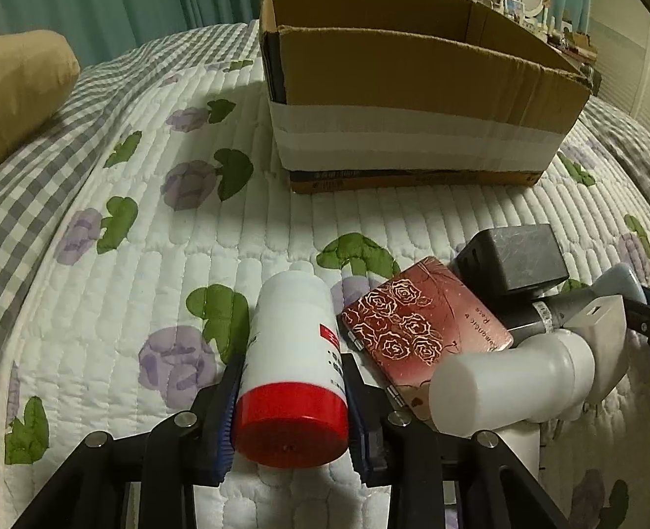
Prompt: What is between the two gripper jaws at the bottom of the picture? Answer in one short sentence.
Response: It is a white bottle with a red cap.

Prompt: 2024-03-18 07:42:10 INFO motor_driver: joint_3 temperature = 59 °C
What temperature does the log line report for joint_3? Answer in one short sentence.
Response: The log line reports 59 °C for joint_3.

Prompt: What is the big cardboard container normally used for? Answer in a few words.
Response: Storing or shipping things

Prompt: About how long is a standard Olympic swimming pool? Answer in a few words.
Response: 50 metres long

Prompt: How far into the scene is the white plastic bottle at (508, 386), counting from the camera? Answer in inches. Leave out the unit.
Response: 3.6

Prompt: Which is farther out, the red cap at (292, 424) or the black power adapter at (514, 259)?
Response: black power adapter

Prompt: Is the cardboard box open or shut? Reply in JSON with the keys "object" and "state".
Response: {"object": "cardboard box", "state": "open"}

